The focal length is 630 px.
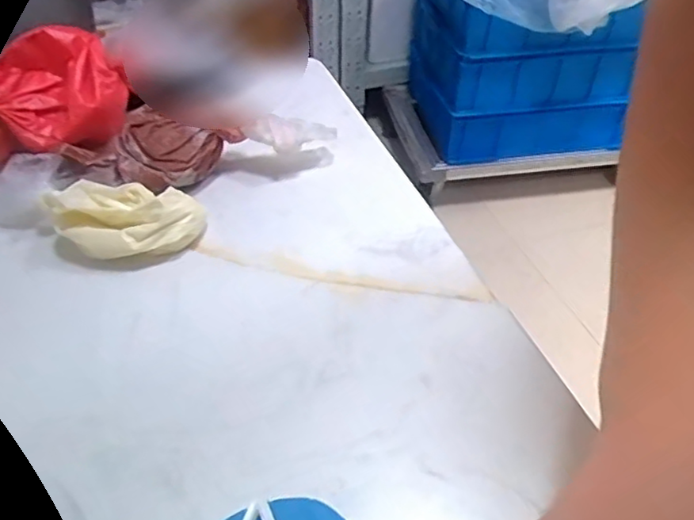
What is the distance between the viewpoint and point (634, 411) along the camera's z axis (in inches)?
8.52

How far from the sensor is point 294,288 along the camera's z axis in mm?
375

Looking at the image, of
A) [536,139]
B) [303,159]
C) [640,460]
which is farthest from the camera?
[536,139]

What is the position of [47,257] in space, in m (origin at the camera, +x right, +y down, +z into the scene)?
(-0.186, -0.002, 0.392)

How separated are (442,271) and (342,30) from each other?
60.77 inches

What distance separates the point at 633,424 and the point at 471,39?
141.8 centimetres

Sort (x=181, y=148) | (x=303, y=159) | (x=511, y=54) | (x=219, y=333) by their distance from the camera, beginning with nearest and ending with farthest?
(x=219, y=333) < (x=181, y=148) < (x=303, y=159) < (x=511, y=54)

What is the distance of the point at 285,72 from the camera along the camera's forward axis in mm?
1952

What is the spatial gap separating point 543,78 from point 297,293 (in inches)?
55.89

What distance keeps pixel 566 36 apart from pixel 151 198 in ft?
4.535

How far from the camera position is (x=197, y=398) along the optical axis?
31.9cm

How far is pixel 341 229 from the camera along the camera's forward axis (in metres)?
0.417

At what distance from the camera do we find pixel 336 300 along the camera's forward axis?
1.209 feet

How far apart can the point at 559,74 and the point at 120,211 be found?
145.9cm

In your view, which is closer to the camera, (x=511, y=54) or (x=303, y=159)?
(x=303, y=159)

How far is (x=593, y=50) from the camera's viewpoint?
5.054 ft

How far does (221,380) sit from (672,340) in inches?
8.35

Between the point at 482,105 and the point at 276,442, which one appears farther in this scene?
the point at 482,105

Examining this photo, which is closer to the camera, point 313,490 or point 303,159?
point 313,490

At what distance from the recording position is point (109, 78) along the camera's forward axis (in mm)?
456

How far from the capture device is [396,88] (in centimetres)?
203.3

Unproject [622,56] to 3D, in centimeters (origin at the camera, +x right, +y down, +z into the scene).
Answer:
(68.1, -50.3, 155.9)

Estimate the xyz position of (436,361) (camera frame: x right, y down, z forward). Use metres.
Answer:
(0.048, 0.054, 0.335)
